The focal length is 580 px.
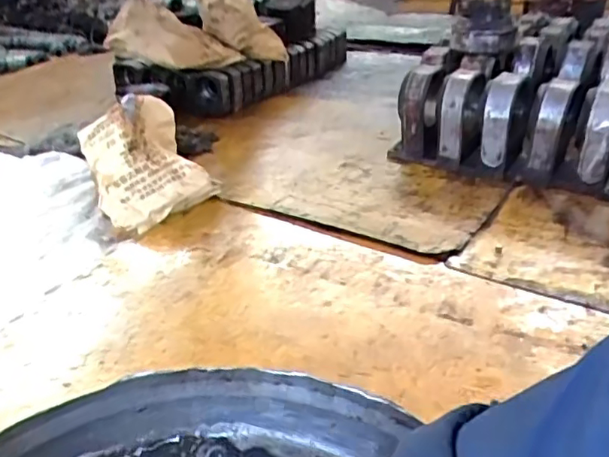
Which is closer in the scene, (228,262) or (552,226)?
(228,262)

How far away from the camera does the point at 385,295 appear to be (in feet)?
4.58

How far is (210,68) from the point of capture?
2391 mm

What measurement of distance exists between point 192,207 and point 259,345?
61.9 centimetres

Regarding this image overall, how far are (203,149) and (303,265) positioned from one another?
842mm

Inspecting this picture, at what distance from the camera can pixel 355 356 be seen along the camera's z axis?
1.16 metres

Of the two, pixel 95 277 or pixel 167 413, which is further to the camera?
pixel 95 277

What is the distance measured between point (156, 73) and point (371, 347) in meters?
1.76

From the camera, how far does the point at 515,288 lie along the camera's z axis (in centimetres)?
142.1

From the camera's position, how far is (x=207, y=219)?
1684mm

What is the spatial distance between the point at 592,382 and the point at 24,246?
1621 millimetres

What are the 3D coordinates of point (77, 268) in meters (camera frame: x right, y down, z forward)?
(-0.584, 0.103, 1.489)

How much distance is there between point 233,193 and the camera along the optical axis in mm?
1804

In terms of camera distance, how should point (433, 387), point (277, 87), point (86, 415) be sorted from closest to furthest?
point (86, 415) → point (433, 387) → point (277, 87)

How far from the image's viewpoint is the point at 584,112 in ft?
6.61

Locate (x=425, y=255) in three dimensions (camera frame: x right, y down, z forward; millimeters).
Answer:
(320, 71, 1537)

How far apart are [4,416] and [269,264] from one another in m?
0.67

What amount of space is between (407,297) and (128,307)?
65.2 centimetres

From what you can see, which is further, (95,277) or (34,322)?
(95,277)

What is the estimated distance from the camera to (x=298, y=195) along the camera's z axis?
1831 millimetres

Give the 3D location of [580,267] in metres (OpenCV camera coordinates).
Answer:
(0.717, 0.101, 1.504)

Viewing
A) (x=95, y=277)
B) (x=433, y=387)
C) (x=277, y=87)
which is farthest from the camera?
(x=277, y=87)

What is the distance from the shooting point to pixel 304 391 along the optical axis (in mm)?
595
